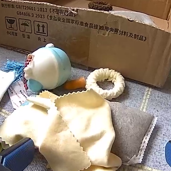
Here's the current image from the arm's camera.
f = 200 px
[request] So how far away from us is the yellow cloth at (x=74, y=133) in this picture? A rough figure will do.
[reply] 144 millimetres
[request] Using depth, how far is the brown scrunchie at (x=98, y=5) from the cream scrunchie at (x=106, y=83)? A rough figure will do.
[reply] 204 millimetres
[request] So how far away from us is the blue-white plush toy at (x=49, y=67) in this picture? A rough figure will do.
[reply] 195 millimetres
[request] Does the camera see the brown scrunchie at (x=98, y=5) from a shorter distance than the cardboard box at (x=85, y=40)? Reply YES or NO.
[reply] NO
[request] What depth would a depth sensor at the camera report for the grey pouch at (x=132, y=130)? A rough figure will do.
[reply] 174 millimetres
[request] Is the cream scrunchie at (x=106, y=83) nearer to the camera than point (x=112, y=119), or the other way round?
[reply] point (x=112, y=119)
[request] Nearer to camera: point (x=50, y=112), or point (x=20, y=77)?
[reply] point (x=50, y=112)
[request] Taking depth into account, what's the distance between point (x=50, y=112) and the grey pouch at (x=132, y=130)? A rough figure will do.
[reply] 75 millimetres
